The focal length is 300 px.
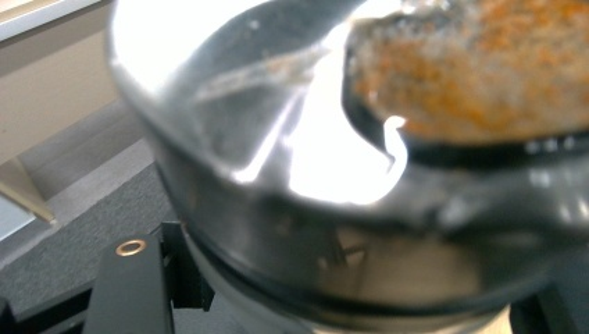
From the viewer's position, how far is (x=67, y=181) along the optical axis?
1988mm
